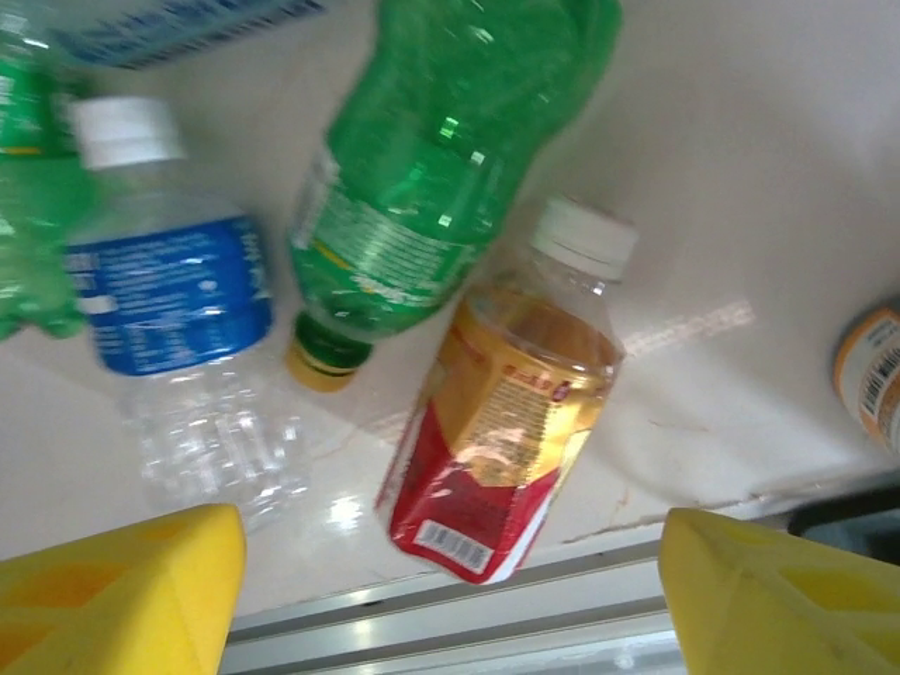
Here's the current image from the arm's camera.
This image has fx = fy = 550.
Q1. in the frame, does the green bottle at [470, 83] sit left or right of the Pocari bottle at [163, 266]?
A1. right

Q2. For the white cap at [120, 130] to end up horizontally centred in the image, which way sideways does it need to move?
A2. right

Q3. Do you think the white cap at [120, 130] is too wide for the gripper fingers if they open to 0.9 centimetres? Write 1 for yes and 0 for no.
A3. 1

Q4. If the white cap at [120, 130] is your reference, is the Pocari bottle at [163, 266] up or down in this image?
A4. down

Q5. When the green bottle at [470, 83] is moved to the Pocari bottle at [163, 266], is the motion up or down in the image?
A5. down

